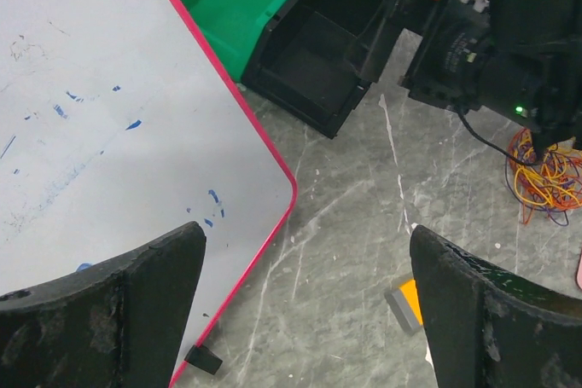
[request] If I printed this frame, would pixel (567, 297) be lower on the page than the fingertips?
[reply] Yes.
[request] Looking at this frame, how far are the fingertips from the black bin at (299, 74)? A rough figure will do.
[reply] Around 34 centimeters, I'd say.
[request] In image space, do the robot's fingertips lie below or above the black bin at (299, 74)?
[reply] The robot's fingertips appear below the black bin at (299, 74) in the picture.
